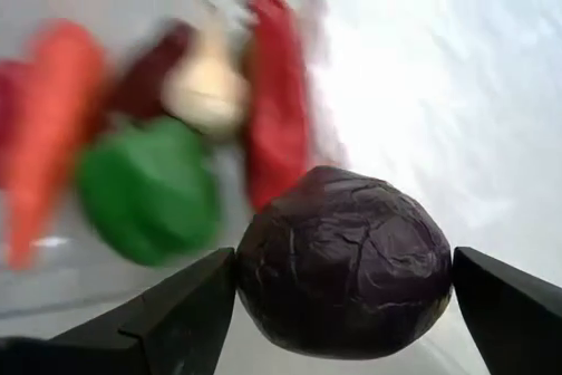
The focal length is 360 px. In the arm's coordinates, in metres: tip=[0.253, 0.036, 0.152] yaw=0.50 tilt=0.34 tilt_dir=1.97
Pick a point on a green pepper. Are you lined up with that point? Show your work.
Green pepper: pixel (149, 191)
Going straight down, the gripper lands at: (342, 264)
Error right in the picture ~ -0.085 m
Error up in the picture ~ 0.022 m
Picture right, in the arm's axes = (cos(yaw), sin(yaw)) = (cos(0.50), sin(0.50)) = (0.878, 0.479)
Picture up, in the arm's axes = (-sin(yaw), cos(yaw)) = (-0.479, 0.878)
Move = error right * picture right + error up * picture up = -0.085 * (0.878, 0.479) + 0.022 * (-0.479, 0.878) = (-0.085, -0.021) m
New position = tip + move = (0.253, 0.036) + (-0.085, -0.021) = (0.168, 0.015) m
Distance to move = sqrt((-0.085)**2 + (-0.021)**2) = 0.088 m
Lined up (within 0.02 m)? 0.088 >= 0.02, so no
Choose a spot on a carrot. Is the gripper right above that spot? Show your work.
Carrot: pixel (49, 123)
Going straight down, the gripper lands at: (342, 264)
Error right in the picture ~ -0.148 m
Error up in the picture ~ 0.059 m
Picture right, in the arm's axes = (cos(yaw), sin(yaw)) = (cos(0.50), sin(0.50)) = (0.878, 0.479)
Picture up, in the arm's axes = (-sin(yaw), cos(yaw)) = (-0.479, 0.878)
Move = error right * picture right + error up * picture up = -0.148 * (0.878, 0.479) + 0.059 * (-0.479, 0.878) = (-0.158, -0.019) m
New position = tip + move = (0.253, 0.036) + (-0.158, -0.019) = (0.095, 0.017) m
Distance to move = sqrt((-0.158)**2 + (-0.019)**2) = 0.159 m
Lined up (within 0.02 m)? 0.159 >= 0.02, so no
